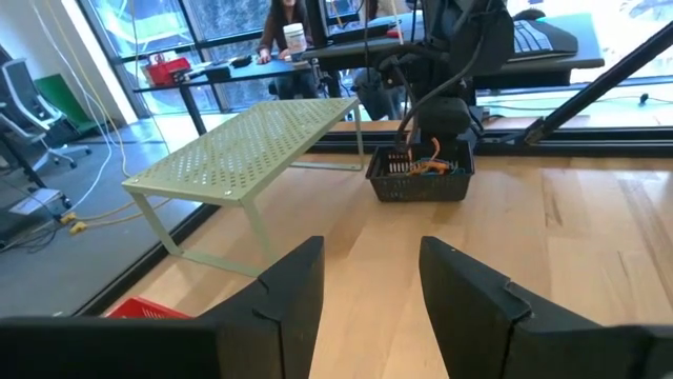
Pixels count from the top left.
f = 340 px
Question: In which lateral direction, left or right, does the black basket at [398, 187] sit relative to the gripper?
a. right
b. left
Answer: a

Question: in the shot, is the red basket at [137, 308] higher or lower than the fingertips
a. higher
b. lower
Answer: b

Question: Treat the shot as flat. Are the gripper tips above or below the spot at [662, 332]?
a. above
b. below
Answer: a

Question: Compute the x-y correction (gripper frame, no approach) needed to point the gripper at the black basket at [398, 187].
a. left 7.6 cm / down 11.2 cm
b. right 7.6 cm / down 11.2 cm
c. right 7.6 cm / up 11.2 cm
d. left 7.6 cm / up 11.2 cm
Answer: b

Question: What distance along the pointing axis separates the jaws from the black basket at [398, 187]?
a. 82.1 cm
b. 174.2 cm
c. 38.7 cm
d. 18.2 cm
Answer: c

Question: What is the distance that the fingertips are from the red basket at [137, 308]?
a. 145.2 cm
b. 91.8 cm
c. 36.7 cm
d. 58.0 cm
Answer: c

